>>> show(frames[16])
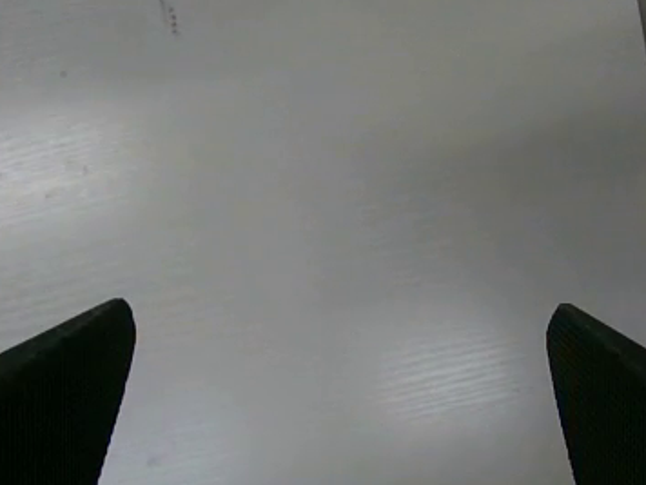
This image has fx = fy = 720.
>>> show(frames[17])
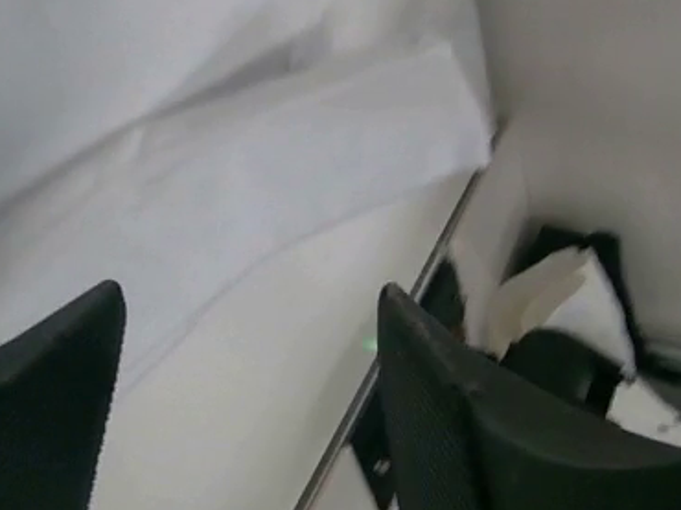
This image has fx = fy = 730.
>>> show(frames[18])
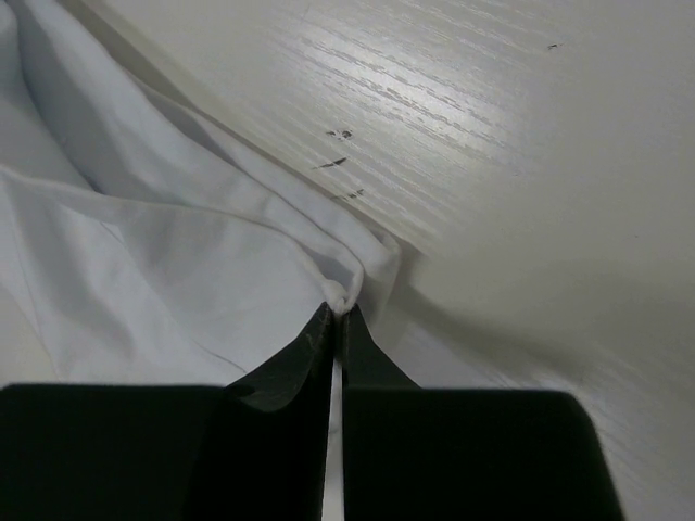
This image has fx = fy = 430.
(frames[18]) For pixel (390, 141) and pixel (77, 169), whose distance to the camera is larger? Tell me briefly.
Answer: That's pixel (77, 169).
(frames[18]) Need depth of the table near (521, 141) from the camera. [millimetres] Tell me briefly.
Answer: About 128mm from the camera.
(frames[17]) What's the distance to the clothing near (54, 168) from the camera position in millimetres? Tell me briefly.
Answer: That's 273mm.
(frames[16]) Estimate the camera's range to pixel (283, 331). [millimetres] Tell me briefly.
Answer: Approximately 368mm.
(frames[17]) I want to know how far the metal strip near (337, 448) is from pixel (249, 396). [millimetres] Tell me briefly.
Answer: About 122mm apart.
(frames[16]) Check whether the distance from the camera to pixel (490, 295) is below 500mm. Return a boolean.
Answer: true
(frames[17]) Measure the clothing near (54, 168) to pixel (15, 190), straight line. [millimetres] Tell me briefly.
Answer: Just about 19mm.
